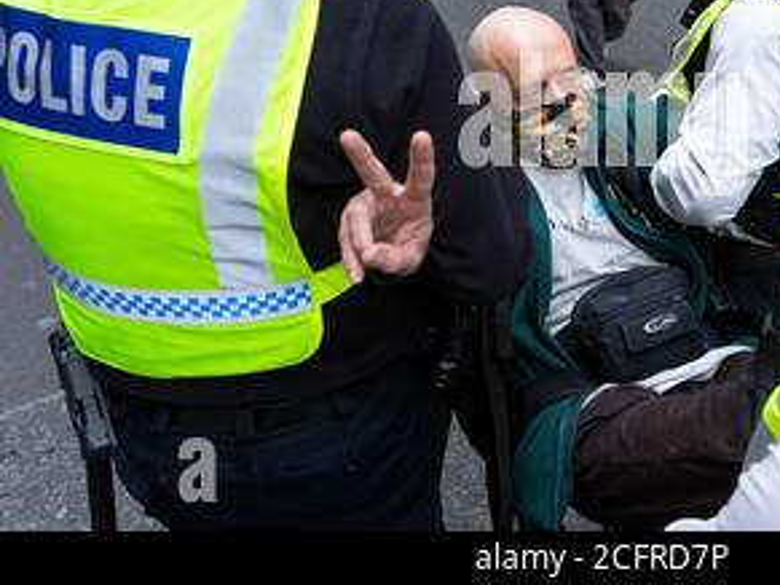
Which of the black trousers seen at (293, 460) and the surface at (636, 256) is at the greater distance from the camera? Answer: The surface at (636, 256)
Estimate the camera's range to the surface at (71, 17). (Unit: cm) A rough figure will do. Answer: Roughly 205 cm
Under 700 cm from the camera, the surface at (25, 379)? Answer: Yes
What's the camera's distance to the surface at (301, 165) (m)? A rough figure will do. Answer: Roughly 2.04 m
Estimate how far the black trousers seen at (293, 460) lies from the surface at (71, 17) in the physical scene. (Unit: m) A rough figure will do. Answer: Roughly 0.62 m
